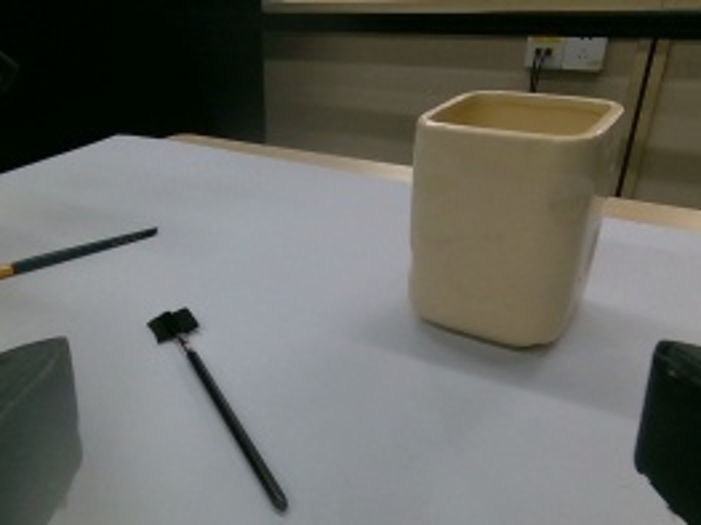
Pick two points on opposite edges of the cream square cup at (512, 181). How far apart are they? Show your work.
Actual size ≈ 13.5 cm
Edges: (496, 342), (522, 91)
Size in the image = √((522 − 496)² + (342 − 91)²) = 252 px
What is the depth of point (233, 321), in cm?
33.8
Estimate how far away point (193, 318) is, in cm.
33.3
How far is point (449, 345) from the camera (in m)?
0.305
